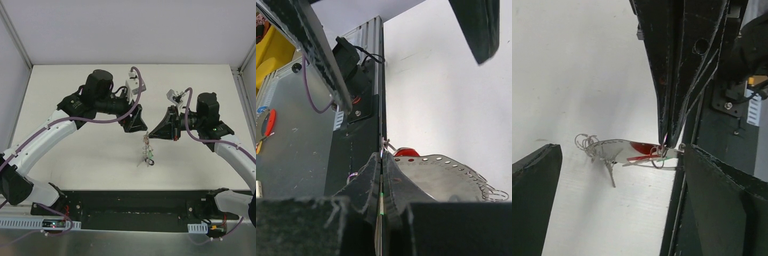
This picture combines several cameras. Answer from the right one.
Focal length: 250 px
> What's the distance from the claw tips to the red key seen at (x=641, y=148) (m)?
0.062 metres
